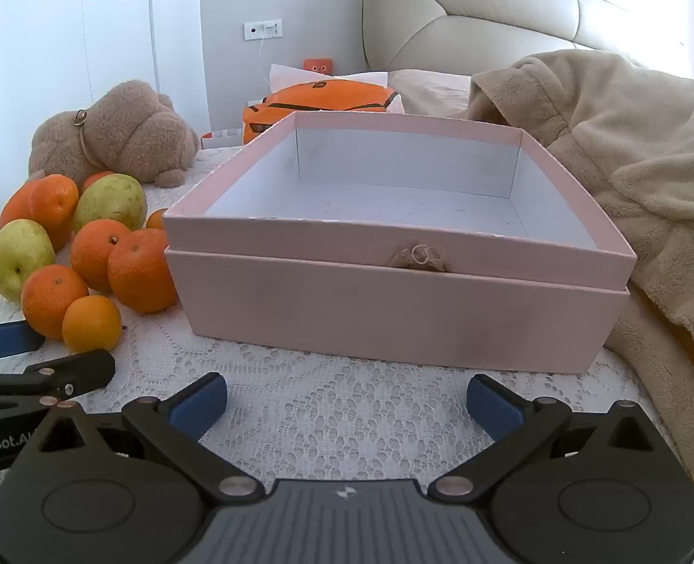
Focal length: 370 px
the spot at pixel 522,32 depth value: 115.4cm
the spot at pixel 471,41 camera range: 118.3cm
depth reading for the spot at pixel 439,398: 14.9cm
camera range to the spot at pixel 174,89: 118.9cm
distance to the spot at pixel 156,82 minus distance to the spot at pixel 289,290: 89.2cm
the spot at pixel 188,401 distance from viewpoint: 9.5cm
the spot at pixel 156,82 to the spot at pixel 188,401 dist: 136.3cm
